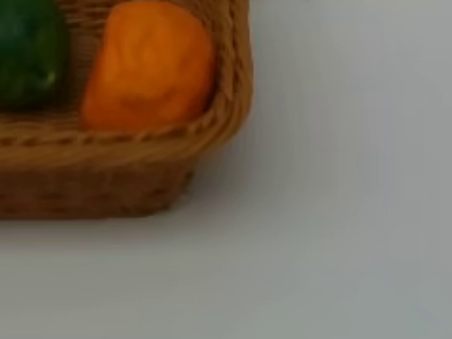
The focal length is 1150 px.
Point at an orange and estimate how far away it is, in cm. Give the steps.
Pixel: (156, 63)
Edge pixels: (148, 0), (148, 129)
Size in pixels = 129 - 0 = 129 px
Real size ~ 6.1 cm
Depth = focal length * real size / size in pixels = 1150 * 6.1 / 129 = 54.4 cm
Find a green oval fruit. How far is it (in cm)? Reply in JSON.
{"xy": [4, 31], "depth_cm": 56.1}
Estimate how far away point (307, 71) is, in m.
0.63
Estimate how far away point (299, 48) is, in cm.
64.2
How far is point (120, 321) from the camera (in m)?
0.52
